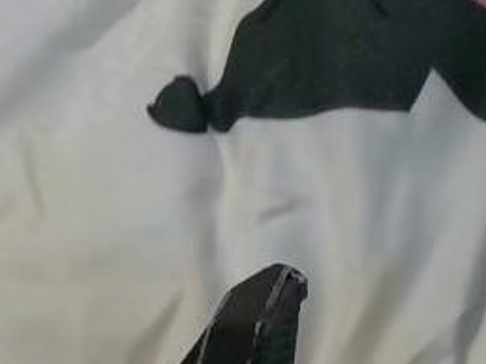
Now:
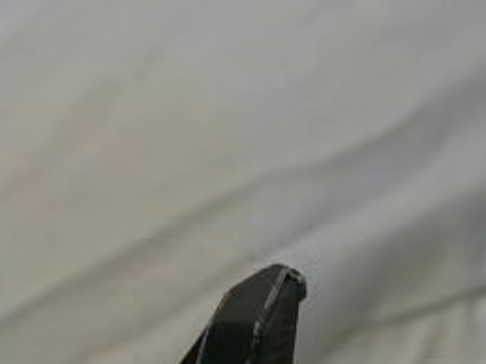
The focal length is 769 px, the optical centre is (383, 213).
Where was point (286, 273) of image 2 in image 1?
on the gripper
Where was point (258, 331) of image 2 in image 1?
on the gripper
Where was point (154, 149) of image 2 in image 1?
out of view
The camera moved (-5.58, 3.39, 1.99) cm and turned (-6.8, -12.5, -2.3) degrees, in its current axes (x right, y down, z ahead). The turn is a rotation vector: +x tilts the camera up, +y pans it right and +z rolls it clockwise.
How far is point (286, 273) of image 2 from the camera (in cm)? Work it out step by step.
Same point in image 1: it moves with the camera, so can't triangulate
Estimated depth ≈ 10.3 cm
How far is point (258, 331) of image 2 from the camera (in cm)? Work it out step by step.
Same point in image 1: it moves with the camera, so can't triangulate
Estimated depth ≈ 8.7 cm
